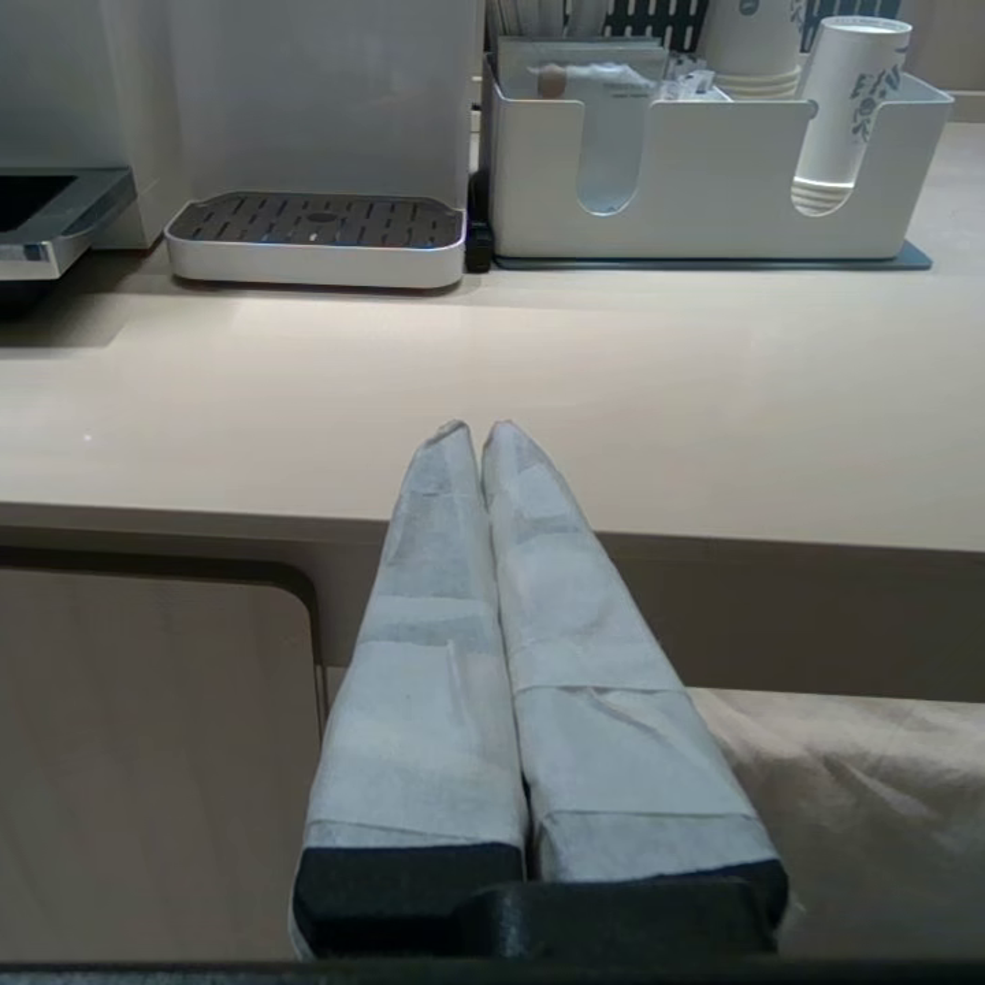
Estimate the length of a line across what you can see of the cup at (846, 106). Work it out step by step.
Physical span ≈ 4.5 cm
Edge pixels: (801, 96), (875, 113)
Apparent span = √((875 − 801)² + (113 − 96)²) = 76 px
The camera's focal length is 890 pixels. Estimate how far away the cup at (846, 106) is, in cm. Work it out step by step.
Distance = focal length × physical span ÷ apparent span = 890 × 4.5 ÷ 76 = 52.7 cm
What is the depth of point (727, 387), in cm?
45.9
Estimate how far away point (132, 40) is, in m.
0.519
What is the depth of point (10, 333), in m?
0.503
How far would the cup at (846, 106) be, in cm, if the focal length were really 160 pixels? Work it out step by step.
Distance = focal length × physical span ÷ apparent span = 160 × 4.5 ÷ 76 = 9.5 cm
